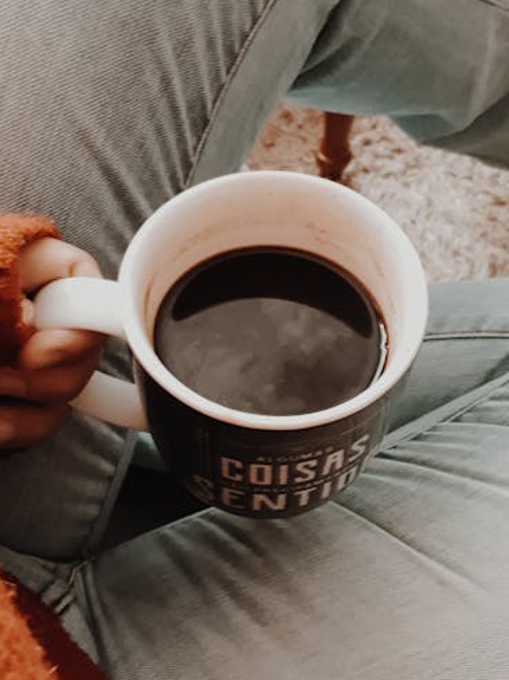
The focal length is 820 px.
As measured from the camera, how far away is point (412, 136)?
0.68 metres

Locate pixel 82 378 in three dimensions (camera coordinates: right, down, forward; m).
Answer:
(-0.07, 0.02, 0.36)

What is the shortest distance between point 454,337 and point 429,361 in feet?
0.07

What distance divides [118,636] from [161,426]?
0.14 metres

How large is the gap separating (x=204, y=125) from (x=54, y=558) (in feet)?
0.84

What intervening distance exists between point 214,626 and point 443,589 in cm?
11

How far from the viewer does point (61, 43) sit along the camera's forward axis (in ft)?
1.38

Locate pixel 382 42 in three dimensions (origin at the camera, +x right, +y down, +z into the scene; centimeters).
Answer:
(8, -19, 52)

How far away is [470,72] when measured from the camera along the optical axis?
56cm

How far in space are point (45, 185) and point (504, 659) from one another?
314mm

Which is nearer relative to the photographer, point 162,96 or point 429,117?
point 162,96

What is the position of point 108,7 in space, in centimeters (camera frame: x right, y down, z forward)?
(-8, -17, 42)

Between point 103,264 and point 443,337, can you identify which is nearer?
point 103,264

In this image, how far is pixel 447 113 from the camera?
1.99ft

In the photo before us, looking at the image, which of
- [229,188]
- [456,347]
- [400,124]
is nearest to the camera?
[229,188]

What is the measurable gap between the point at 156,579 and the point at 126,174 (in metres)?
0.21

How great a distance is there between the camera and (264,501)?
1.12ft

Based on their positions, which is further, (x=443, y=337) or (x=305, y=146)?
(x=305, y=146)

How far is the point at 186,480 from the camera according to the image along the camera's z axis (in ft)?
1.17

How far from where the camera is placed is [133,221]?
0.45 metres

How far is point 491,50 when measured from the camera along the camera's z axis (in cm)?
56

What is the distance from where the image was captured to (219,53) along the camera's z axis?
0.45 meters

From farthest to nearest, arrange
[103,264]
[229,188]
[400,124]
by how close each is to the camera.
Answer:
[400,124]
[103,264]
[229,188]
